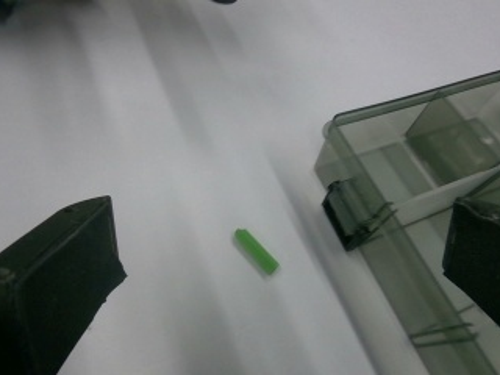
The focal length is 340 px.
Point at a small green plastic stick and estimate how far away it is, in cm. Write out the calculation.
Pixel: (257, 252)
Opposite edges: (235, 231), (274, 269)
Size in the image = √((274 - 235)² + (269 - 231)²) = 54 px
Actual size ≈ 2.5 cm
Distance = focal length × actual size / size in the image = 340 × 2.5 / 54 = 15.7 cm
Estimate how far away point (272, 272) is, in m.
0.159
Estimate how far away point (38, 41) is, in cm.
22.0
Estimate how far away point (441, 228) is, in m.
0.178
